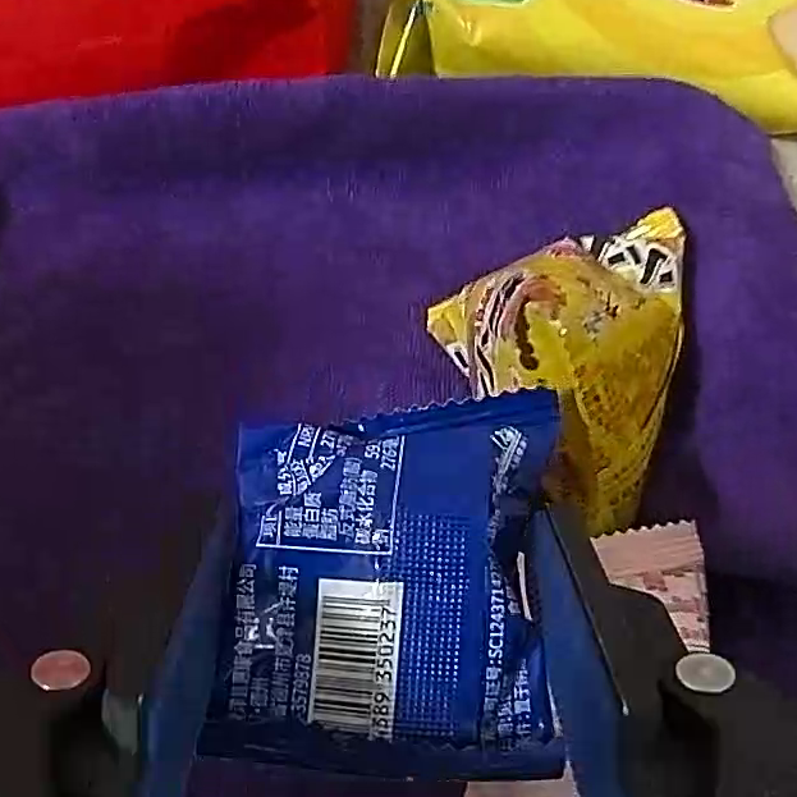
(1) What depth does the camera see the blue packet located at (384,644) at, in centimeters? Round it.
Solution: 10 cm
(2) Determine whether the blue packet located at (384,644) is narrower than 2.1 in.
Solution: Yes
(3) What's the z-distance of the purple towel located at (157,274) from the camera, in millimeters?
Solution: 234 mm
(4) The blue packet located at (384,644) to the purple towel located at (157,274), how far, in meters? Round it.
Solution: 0.16 m
